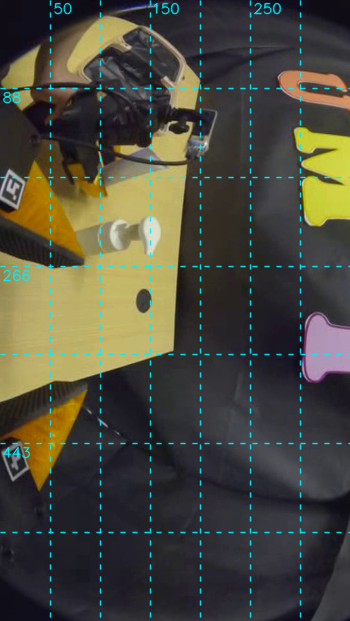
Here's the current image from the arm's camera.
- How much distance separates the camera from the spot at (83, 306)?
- 51.4cm
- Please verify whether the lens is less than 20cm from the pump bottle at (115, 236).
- No
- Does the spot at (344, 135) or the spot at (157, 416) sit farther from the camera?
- The spot at (157, 416)
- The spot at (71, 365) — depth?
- 49.2cm
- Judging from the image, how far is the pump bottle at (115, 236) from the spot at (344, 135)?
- 77.7cm
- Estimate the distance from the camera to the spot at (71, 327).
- 48.9cm
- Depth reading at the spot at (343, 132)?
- 54.5cm
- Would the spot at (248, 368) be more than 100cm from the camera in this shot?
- No
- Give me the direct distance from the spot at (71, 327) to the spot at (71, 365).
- 7.2cm
